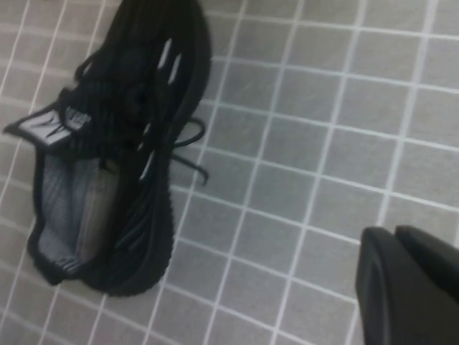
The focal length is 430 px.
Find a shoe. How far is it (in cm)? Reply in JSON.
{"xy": [117, 152], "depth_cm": 33.5}
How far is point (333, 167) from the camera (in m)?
0.319
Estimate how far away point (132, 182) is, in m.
0.329
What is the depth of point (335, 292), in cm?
30.4
